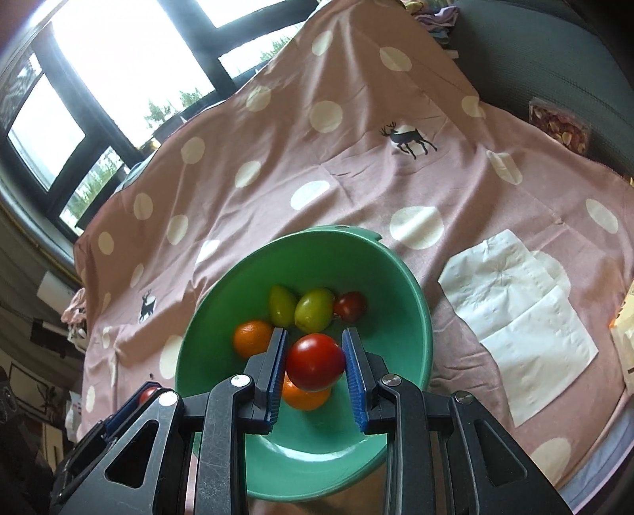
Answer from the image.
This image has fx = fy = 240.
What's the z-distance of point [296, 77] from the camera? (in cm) 41.5cm.
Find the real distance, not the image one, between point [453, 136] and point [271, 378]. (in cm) 43.9cm.
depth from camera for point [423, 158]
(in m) 0.332m.
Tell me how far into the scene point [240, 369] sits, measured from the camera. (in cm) 23.2cm.
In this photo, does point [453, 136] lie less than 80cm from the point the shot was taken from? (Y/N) Y.
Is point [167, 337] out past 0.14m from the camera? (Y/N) Y.
